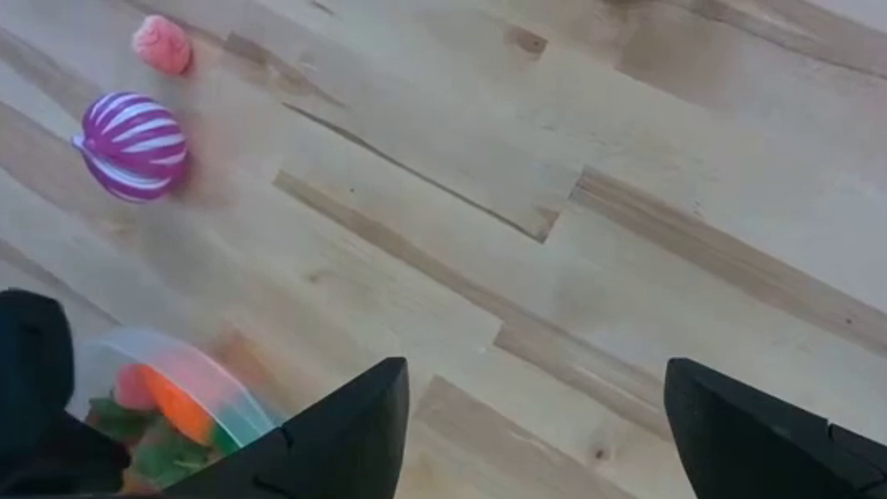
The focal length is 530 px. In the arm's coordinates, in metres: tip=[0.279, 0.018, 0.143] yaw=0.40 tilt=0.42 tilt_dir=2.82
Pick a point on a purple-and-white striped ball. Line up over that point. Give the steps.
Purple-and-white striped ball: at (132, 145)
Where the gripper would land: (626, 302)
Offset right in the image ≈ -0.253 m
Offset up in the image ≈ 0.079 m
Image right, in the arm's axes = (cos(yaw), sin(yaw)) = (cos(0.40), sin(0.40)) = (0.921, 0.389)
Image up, in the arm's axes = (-sin(yaw), cos(yaw)) = (-0.389, 0.921)
Move = offset right * image right + offset up * image up = -0.253 * (0.921, 0.389) + 0.079 * (-0.389, 0.921) = (-0.264, -0.026) m
Target = tip + move = (0.279, 0.018) + (-0.264, -0.026) = (0.015, -0.008) m
Length of the move = sqrt((-0.264)^2 + (-0.026)^2) = 0.265 m
Lined up to begin with (within 0.02 m)? 0.265 >= 0.02, so no
